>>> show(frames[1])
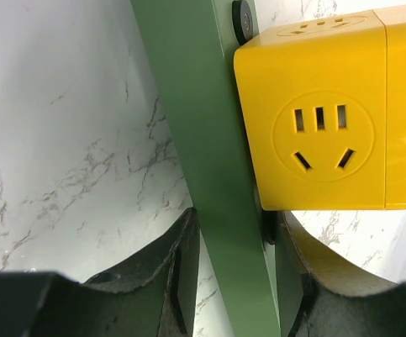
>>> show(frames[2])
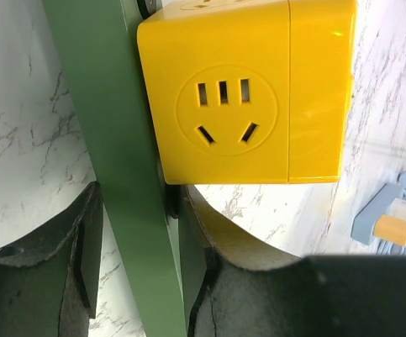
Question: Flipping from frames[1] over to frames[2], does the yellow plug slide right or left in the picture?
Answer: Left.

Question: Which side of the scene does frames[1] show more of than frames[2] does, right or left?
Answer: Left.

